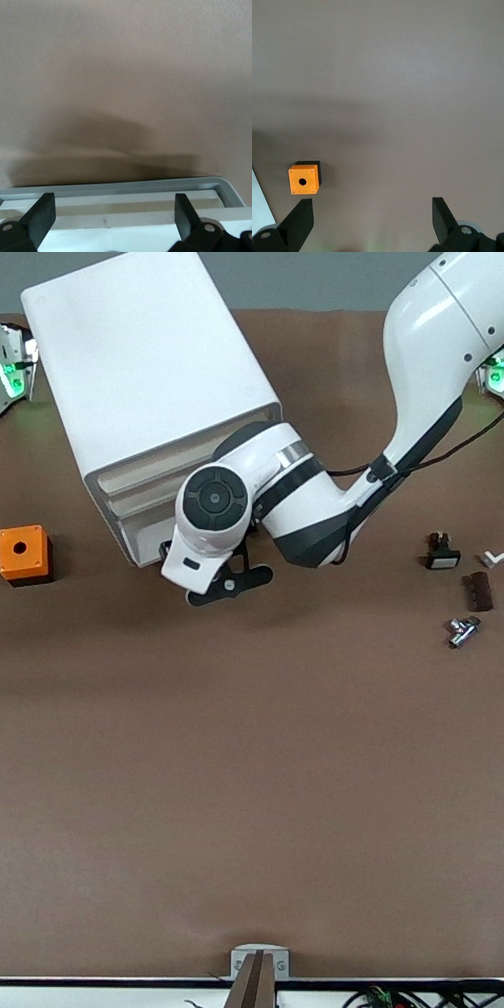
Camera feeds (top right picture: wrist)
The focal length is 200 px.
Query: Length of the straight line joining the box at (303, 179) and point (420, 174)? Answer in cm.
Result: 35.7 centimetres
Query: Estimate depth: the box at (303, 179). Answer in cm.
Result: 59.7 centimetres
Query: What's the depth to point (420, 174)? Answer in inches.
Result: 25.5 inches
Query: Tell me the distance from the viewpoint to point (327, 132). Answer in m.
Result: 0.616 metres
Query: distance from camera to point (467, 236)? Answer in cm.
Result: 9.7 centimetres
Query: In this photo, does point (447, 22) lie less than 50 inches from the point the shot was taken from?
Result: Yes
